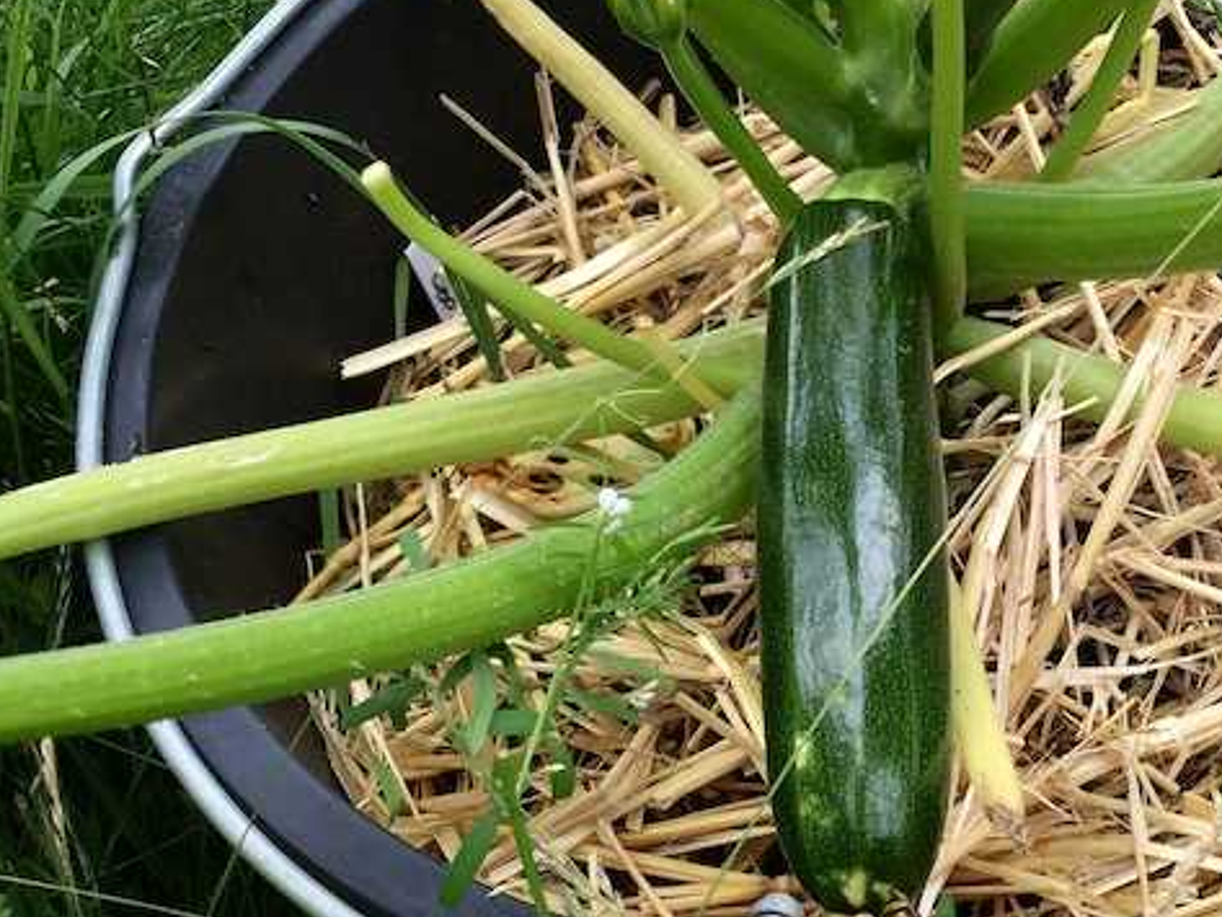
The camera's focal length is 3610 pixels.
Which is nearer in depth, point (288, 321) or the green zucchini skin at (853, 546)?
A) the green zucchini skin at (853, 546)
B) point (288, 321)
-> A
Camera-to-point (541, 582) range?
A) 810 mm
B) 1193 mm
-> A
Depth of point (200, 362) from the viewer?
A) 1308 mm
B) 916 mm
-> B
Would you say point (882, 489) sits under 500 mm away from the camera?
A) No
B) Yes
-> A
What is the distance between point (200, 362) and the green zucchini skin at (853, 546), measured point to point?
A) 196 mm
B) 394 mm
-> A
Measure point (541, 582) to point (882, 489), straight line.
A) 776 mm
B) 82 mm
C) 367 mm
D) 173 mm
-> B
